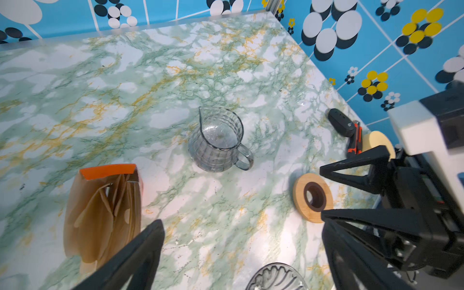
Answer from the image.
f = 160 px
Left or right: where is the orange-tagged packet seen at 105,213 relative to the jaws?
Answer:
Left
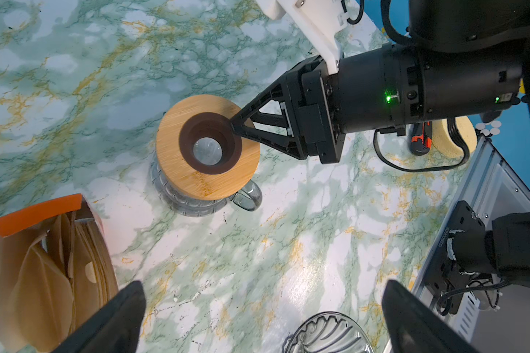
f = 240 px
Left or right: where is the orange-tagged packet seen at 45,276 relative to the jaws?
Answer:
Left
